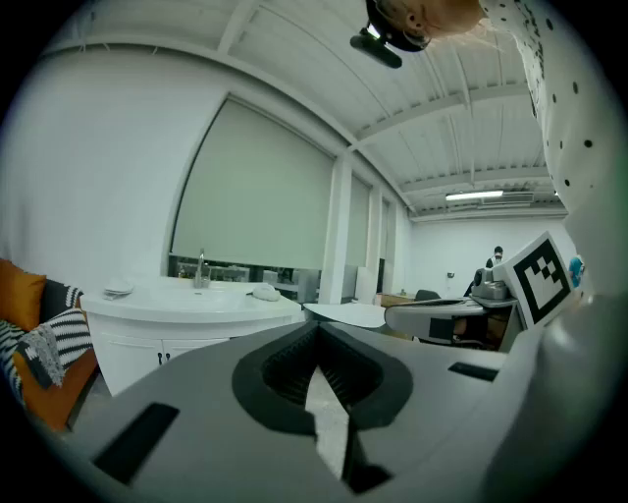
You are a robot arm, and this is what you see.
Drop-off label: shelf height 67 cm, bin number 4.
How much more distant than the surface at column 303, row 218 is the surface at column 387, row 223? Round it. 1.5 m
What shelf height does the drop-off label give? The label gives a shelf height of 67 cm.
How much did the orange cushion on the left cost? I can't tell the cushion's price from a photo.
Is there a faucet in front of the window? Yes, there is.
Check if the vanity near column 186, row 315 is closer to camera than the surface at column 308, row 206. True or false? True
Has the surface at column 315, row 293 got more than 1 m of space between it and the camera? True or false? True
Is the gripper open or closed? The gripper looks closed, or nearly so, with its jaws together around a pale, flat piece.
